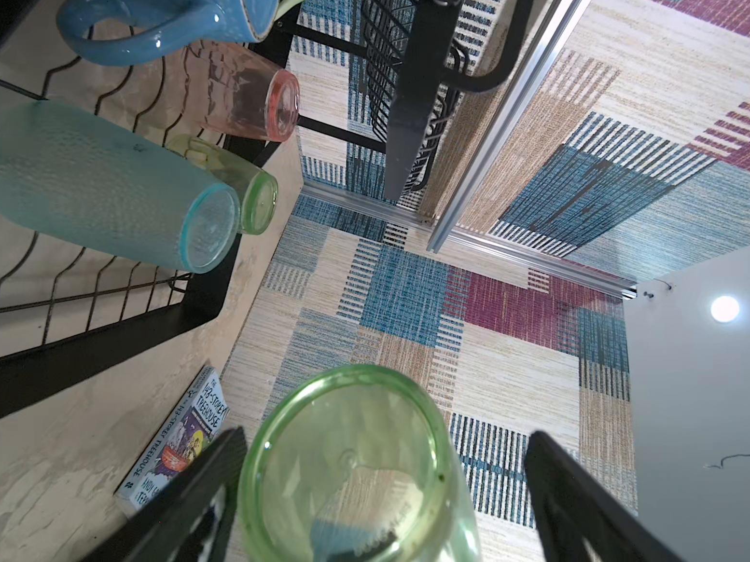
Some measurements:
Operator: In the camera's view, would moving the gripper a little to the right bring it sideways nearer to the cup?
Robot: No
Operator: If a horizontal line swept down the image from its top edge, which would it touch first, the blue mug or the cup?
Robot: The blue mug
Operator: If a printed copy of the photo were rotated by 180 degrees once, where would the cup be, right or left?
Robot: Right
